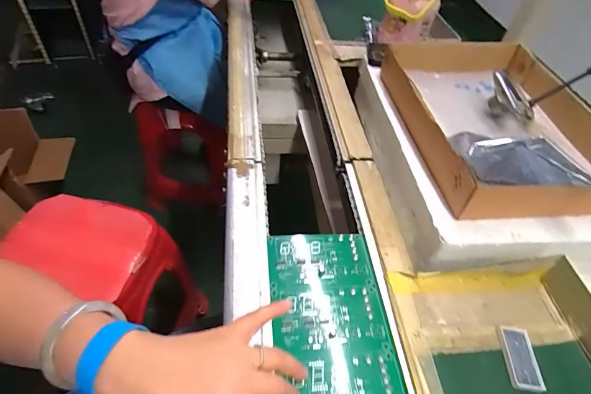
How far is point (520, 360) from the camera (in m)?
0.366
